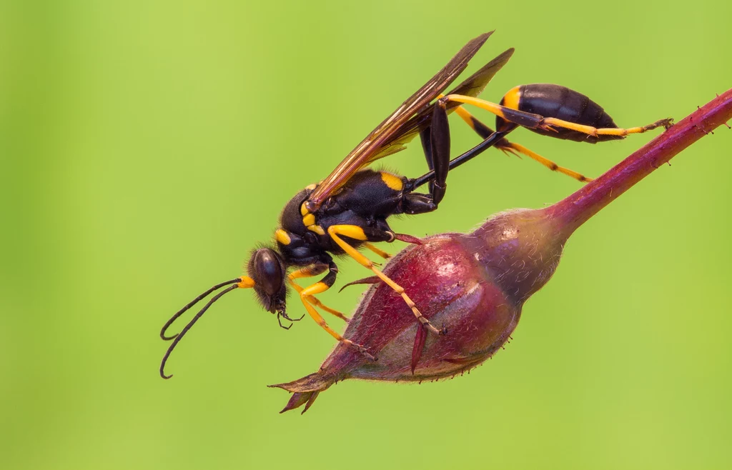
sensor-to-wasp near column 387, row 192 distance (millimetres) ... 69
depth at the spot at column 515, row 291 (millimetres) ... 56
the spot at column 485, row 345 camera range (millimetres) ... 56
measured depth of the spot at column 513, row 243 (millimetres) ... 57
